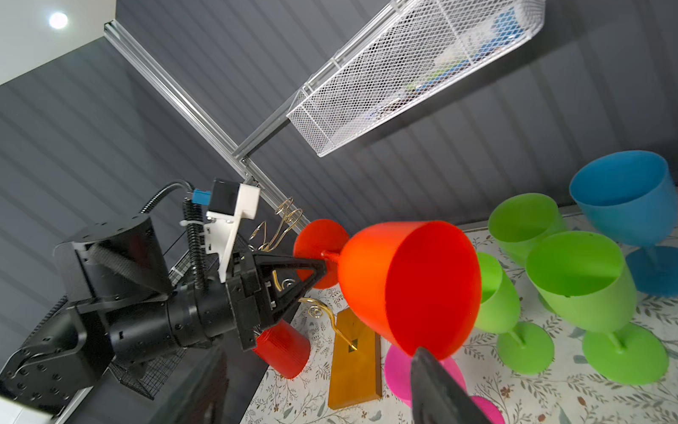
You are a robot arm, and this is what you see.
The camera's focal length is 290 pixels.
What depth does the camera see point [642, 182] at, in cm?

Depth: 37.5 cm.

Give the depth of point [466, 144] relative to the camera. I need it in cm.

About 58.4 cm.

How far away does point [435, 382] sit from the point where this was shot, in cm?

Estimated at 8.2 cm.

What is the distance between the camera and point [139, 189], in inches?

Somewhere near 29.1 in.

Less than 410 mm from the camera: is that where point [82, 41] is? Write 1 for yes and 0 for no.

0

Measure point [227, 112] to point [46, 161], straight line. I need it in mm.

Best guess: 440 mm.

